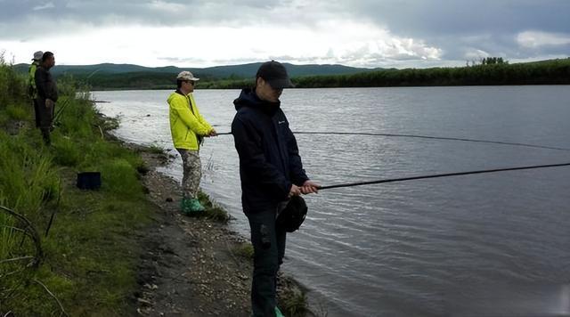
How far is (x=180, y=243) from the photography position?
281 inches

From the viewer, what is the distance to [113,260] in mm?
5715

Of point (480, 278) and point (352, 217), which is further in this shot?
point (352, 217)

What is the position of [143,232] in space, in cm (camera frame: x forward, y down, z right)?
(709, 93, -176)

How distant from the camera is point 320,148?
785 inches

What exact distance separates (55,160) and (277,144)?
22.1ft

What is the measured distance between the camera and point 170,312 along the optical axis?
5086 mm

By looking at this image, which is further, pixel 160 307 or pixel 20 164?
pixel 20 164

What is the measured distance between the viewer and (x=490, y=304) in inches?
257

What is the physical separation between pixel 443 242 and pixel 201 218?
3.79 meters

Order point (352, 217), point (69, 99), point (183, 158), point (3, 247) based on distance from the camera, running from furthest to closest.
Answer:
point (69, 99)
point (352, 217)
point (183, 158)
point (3, 247)

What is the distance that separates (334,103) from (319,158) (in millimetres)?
34088

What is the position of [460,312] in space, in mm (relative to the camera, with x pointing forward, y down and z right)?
(6348, 1711, 1949)

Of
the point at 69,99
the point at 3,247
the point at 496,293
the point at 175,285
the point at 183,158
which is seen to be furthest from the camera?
the point at 69,99

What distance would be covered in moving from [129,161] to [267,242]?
8277 mm

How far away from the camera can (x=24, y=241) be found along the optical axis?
496 centimetres

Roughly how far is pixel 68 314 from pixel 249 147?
1.85 metres

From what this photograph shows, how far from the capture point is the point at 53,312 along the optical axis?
4.22 metres

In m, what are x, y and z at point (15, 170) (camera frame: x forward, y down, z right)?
(6.27, 0.13, -2.96)

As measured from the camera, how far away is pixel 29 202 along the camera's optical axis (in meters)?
5.77

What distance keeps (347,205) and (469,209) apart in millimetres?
2300

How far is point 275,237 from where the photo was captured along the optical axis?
4.79 m

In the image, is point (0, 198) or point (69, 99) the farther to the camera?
point (69, 99)
